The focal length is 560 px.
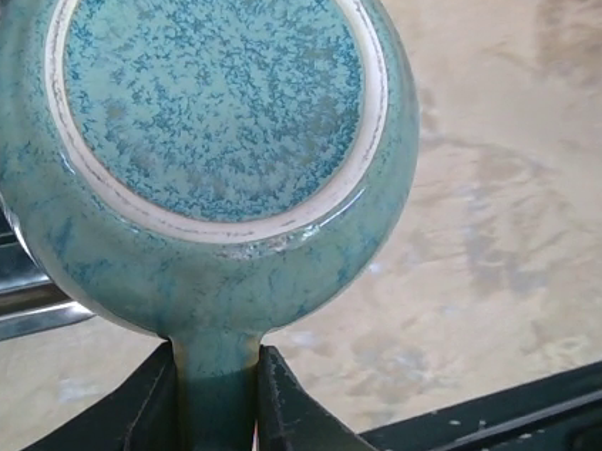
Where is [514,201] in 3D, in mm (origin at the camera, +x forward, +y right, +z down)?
(392, 144, -16)

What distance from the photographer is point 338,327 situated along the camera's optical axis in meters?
0.34

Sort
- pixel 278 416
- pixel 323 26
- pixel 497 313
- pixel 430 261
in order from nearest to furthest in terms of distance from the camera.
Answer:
pixel 278 416 < pixel 323 26 < pixel 430 261 < pixel 497 313

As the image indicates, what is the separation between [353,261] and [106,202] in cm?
5.0

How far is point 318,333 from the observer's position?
12.96 inches

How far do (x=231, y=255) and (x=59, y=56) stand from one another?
0.155ft

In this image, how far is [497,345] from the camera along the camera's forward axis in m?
0.41

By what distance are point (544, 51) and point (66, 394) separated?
0.36 meters

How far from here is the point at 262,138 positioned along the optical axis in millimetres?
106

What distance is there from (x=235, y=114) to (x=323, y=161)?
0.02 metres

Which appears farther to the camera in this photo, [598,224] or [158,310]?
[598,224]

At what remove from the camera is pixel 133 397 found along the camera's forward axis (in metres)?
0.10

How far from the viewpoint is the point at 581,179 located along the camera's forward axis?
42.2 cm

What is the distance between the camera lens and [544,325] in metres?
0.43

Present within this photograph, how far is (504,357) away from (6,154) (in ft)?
1.27

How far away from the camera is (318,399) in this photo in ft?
1.10

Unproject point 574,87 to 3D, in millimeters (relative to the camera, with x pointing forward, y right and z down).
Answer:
(405, 187, -94)

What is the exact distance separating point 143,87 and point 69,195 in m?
0.02

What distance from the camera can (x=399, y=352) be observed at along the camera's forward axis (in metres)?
0.36

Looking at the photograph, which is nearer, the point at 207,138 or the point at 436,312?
the point at 207,138

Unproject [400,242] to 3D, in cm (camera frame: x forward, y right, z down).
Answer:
(35.0, 6.1, 1.1)

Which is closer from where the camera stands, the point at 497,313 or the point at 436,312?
the point at 436,312

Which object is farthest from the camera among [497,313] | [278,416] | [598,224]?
[598,224]
